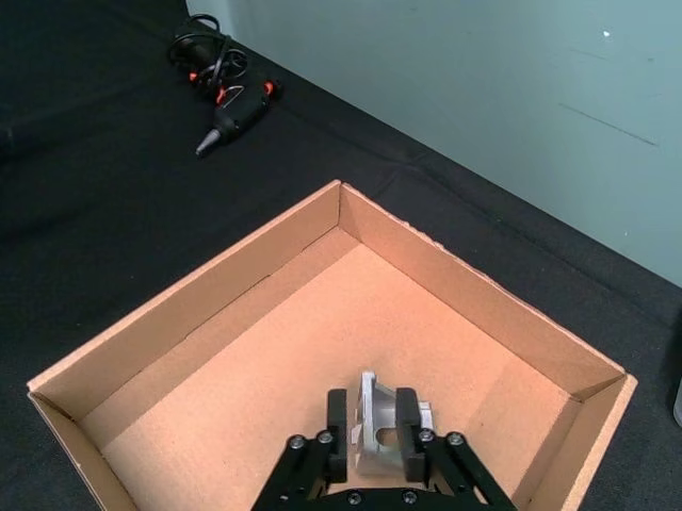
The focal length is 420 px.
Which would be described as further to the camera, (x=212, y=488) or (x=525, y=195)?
(x=525, y=195)

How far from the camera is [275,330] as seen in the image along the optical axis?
24.8 centimetres

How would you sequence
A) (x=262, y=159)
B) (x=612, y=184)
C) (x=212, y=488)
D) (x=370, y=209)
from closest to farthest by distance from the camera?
(x=212, y=488) → (x=370, y=209) → (x=262, y=159) → (x=612, y=184)

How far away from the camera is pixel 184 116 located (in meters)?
0.376

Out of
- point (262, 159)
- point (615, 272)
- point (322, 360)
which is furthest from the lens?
point (262, 159)

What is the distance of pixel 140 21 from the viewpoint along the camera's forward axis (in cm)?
48.3

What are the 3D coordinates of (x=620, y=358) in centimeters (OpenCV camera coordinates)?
(17.1, 6.2, 25.3)

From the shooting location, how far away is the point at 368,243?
0.290m

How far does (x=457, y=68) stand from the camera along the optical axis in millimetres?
600

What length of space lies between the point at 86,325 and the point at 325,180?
19.3cm

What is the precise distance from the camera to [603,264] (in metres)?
0.296

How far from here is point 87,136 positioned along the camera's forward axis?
1.146 ft

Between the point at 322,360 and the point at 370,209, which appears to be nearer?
the point at 322,360

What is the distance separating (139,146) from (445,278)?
0.885 ft

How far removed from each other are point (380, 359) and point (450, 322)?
52mm

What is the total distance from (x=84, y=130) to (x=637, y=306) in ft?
1.464

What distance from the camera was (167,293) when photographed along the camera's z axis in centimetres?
21.5

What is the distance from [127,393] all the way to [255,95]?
26.4 cm

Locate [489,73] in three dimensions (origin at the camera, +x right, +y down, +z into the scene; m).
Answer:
(0.205, -0.251, 0.572)

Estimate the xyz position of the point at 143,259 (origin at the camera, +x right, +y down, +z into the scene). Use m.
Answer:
(-0.130, 0.002, 0.276)

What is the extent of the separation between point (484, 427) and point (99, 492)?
0.179 m

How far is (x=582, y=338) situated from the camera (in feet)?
0.855

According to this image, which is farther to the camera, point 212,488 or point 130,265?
point 130,265
